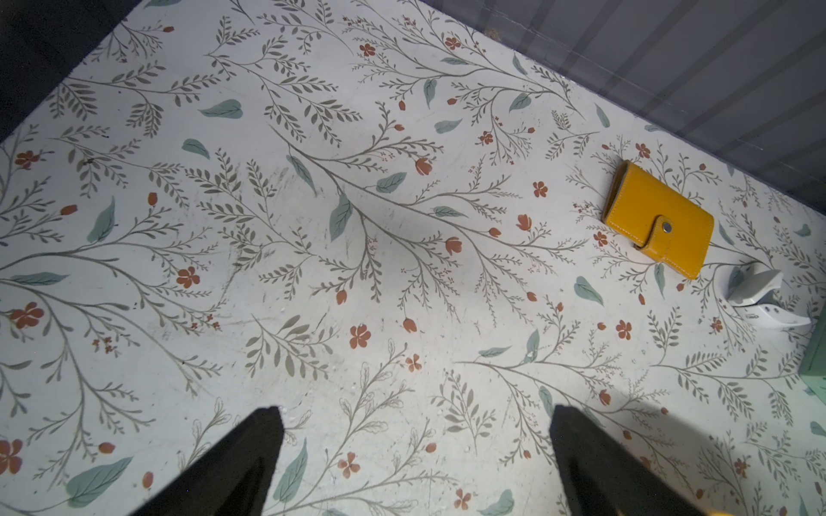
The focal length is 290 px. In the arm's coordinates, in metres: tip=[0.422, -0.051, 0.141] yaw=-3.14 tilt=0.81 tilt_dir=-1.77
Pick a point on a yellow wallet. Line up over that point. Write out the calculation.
Yellow wallet: pixel (656, 219)
Spot straight below the gripper: (377, 387)
Offset right in the image ≈ 0.259 m
Offset up in the image ≈ 0.139 m
Image right, in the arm's axes = (cos(yaw), sin(yaw)) = (cos(-3.14), sin(-3.14)) = (-1.000, -0.002)
Image up, in the arm's axes = (-sin(yaw), cos(yaw)) = (0.002, -1.000)
Move = offset right · image right + offset up · image up = 0.259 · (-1.000, -0.002) + 0.139 · (0.002, -1.000) = (-0.259, -0.140) m
Target = tip + move = (0.422, -0.051) + (-0.259, -0.140) = (0.163, -0.191) m
Length of the move = √((-0.259)² + (-0.140)²) = 0.294 m
Lined up before the move (within 0.02 m)? 0.294 ≥ 0.02, so no
